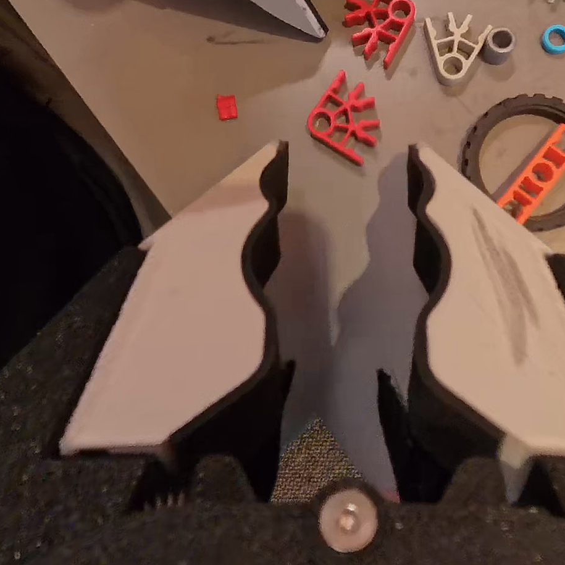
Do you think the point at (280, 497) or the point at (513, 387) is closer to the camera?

The point at (513, 387) is nearer.

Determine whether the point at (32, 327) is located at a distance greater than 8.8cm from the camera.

yep

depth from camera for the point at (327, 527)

The point at (327, 527) sits about 5.6cm away.

